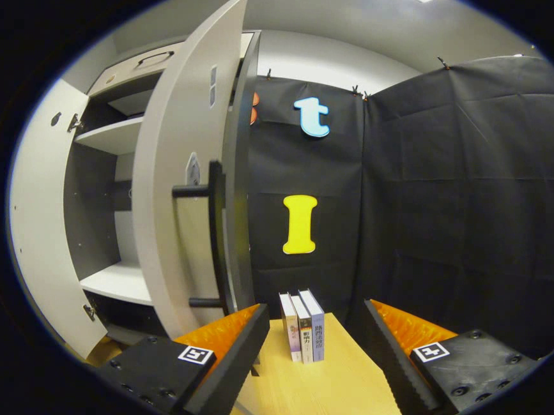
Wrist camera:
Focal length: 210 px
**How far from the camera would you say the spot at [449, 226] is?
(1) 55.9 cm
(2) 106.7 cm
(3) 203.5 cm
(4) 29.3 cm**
1

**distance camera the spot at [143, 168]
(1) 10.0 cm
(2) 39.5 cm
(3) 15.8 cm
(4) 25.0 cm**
1

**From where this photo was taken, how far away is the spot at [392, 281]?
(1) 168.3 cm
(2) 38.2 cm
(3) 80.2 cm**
3

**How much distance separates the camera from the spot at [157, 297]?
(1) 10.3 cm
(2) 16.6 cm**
1

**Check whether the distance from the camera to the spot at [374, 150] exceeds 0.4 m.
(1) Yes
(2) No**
1

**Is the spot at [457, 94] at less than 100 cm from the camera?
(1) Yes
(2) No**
1

